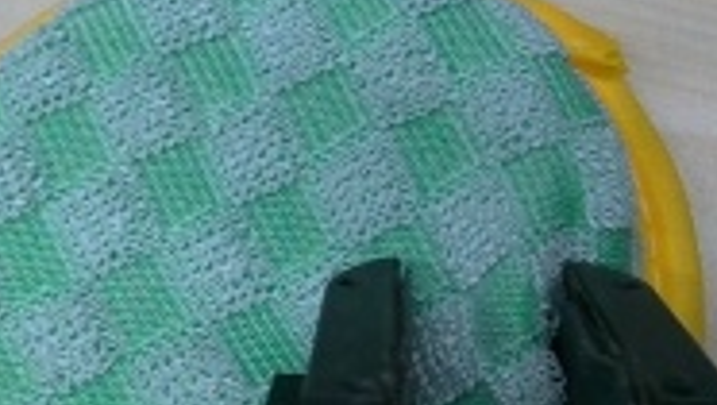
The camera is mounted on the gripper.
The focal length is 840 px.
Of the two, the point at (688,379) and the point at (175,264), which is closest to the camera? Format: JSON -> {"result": "point at (688,379)"}
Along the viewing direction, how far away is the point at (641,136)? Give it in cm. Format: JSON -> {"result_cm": 12.8}
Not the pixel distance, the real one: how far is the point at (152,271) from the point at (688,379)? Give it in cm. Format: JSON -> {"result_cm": 6.8}
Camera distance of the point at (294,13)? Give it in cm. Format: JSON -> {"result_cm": 11.7}
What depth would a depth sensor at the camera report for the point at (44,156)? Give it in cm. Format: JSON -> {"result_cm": 11.5}
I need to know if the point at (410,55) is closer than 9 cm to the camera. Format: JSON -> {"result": false}
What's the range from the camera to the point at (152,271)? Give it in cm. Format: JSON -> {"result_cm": 10.9}
